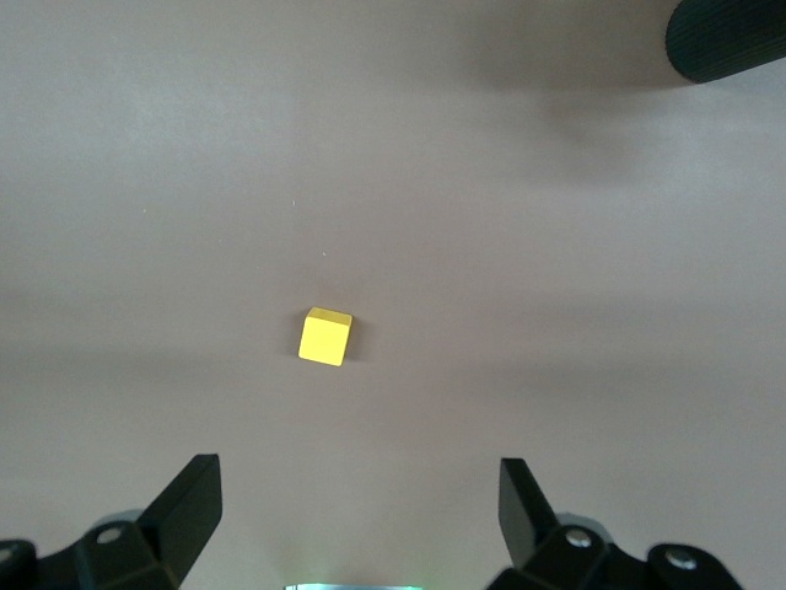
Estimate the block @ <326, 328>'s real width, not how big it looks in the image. About 49 mm
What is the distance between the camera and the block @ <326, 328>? About 532 mm
